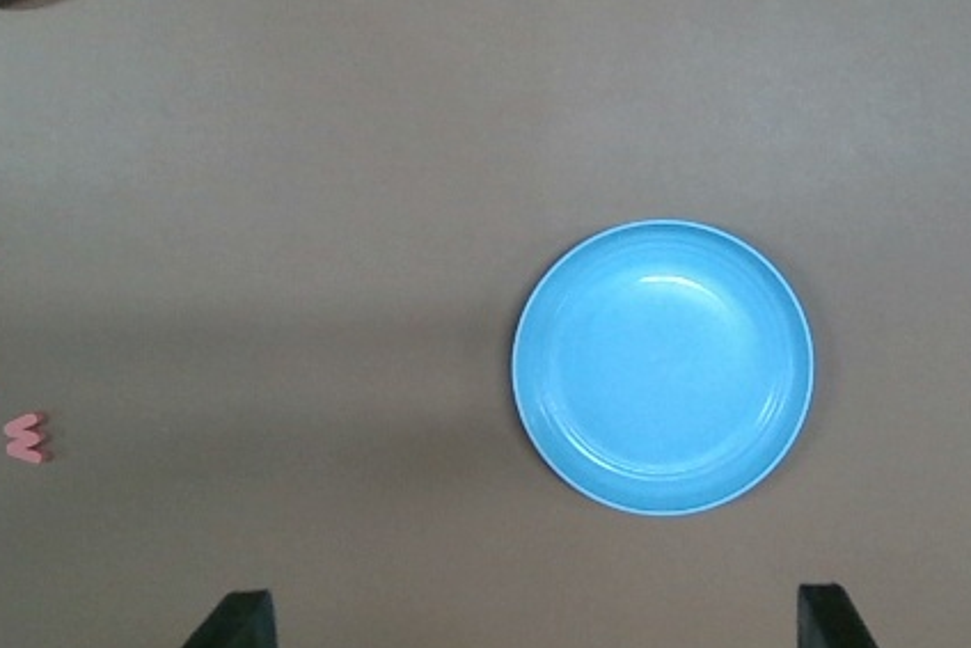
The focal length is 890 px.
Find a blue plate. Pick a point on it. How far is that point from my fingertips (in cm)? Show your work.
Where the fingertips would meet: at (539, 598), depth ≈ 16.4 cm
Blue plate: at (662, 353), depth ≈ 60.1 cm
Forward = object depth - fingertip depth = 60.1 - 16.4 = 43.7 cm
Right of the fingertips ≈ 5.5 cm
Down from the fingertips ≈ -0.7 cm
Distance = sqrt(forward^2 + right^2 + down^2) = sqrt(43.7^2 + 5.5^2 + (-0.7)^2) = 44.1 cm
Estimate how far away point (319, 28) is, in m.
0.59
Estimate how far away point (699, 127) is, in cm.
59.2
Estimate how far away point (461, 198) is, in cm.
60.0
